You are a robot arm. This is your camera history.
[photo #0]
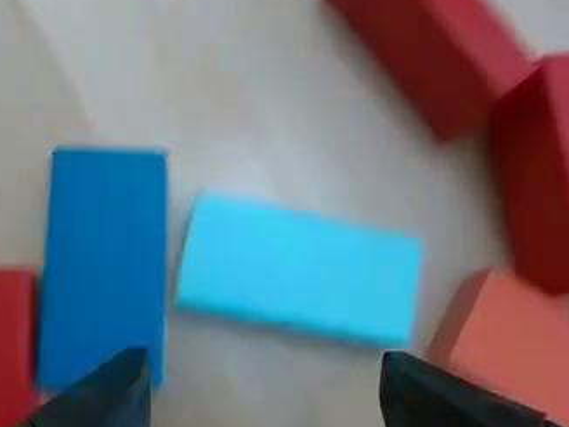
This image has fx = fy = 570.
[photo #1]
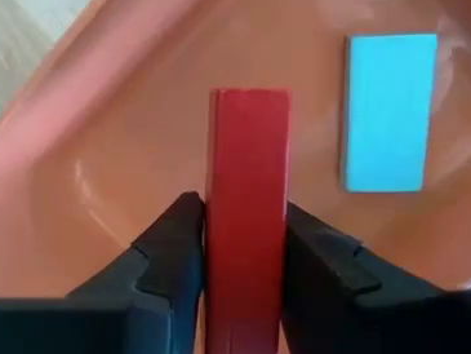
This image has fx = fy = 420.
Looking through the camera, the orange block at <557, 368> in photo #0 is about 14.2 centimetres away.
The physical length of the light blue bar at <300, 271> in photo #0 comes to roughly 6.1 centimetres.
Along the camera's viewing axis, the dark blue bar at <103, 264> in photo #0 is 13.8 centimetres out.
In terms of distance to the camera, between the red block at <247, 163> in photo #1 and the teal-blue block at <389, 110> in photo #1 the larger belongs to the teal-blue block.
